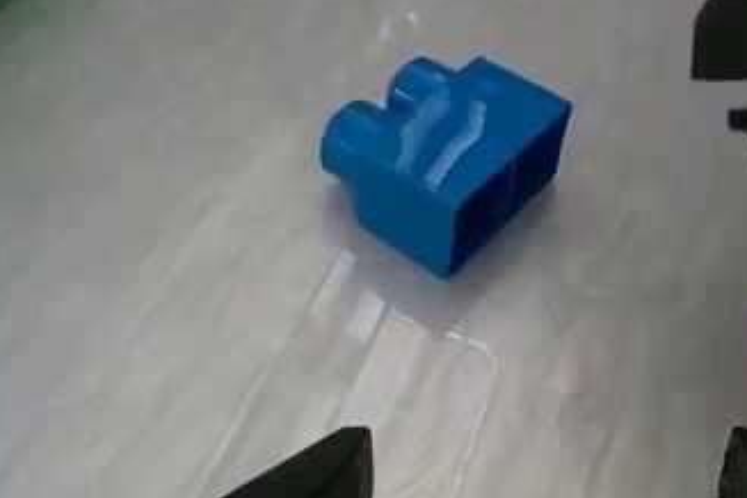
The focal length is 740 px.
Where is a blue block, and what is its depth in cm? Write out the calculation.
Location: (442, 158)
Endpoints: (362, 225), (517, 76)
Apparent span = √((517 − 362)² + (225 − 76)²) = 215 px
True span ≈ 6.7 cm
Distance = focal length × true span / apparent span = 740 × 6.7 / 215 = 23.1 cm
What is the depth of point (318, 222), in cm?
23.3
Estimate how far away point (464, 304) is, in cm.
21.9
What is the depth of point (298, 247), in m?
0.227
